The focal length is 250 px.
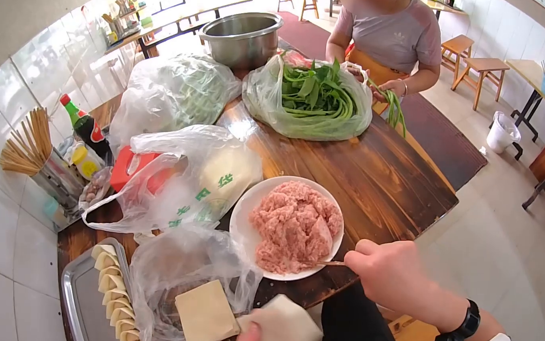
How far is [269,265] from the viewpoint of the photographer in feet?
1.260

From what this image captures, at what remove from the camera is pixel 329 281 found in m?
0.378

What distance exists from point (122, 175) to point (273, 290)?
40.0cm

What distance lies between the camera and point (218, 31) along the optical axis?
816 millimetres

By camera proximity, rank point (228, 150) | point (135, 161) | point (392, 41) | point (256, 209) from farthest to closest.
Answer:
1. point (392, 41)
2. point (135, 161)
3. point (256, 209)
4. point (228, 150)

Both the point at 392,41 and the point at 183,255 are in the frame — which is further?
the point at 392,41

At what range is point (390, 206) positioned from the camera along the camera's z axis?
1.490 ft

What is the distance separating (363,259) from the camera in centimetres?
27.0

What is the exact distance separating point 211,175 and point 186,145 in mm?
65

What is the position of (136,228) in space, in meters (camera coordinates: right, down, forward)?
(-0.235, 0.096, 0.366)

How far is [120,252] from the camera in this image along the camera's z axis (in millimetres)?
411

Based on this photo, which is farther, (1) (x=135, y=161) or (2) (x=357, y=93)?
(2) (x=357, y=93)

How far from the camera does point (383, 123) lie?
60.2 centimetres

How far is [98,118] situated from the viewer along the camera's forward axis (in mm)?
795

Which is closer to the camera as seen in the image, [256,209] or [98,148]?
[256,209]

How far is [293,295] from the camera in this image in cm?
36.9

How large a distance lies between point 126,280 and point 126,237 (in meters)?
0.120

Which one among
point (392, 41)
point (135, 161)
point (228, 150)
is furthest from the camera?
point (392, 41)

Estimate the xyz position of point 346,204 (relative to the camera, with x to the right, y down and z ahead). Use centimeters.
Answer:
(14.5, 6.7, 46.4)

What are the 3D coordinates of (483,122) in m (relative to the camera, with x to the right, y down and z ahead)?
(2.023, -0.525, 1.682)

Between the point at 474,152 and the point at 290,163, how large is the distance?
187.6cm

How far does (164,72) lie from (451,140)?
2.040 meters

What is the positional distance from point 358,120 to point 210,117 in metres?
0.384
